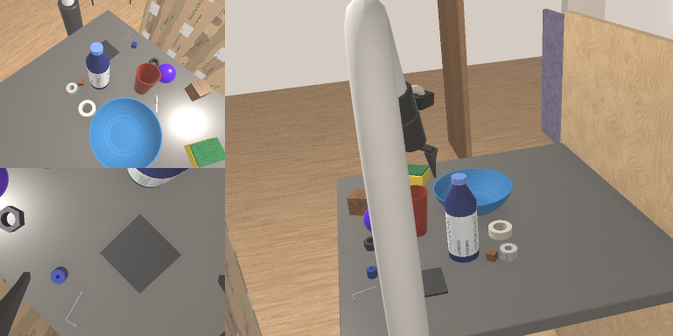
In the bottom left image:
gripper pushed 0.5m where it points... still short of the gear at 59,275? no
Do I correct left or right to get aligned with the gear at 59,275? left
